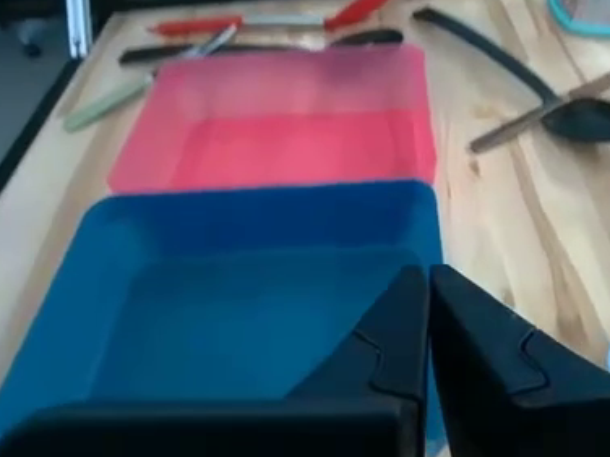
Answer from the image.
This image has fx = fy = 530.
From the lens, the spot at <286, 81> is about 53.5 centimetres away.
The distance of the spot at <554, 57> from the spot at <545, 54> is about 1.0 centimetres.
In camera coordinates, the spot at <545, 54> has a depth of 55.9 centimetres.
